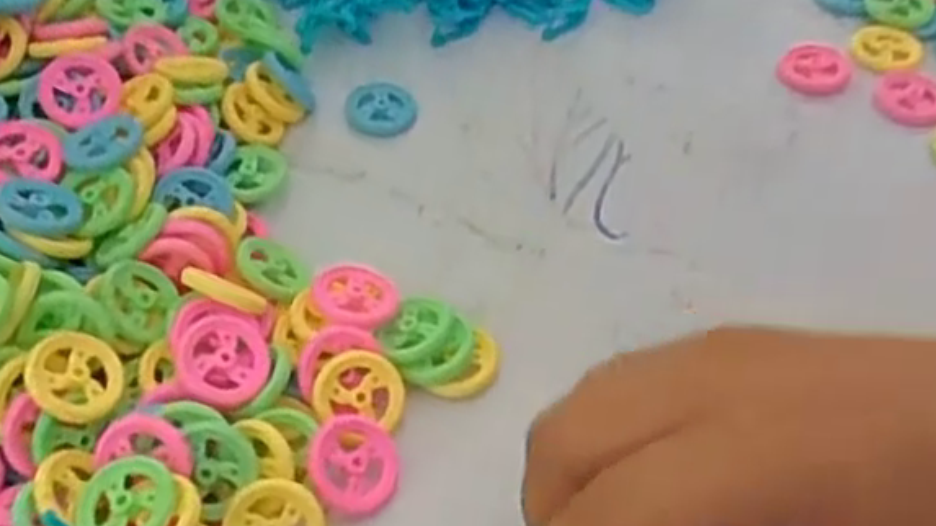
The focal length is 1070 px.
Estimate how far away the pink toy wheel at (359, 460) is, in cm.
33.0
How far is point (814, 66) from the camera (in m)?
0.47
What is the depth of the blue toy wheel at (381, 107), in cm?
45.5
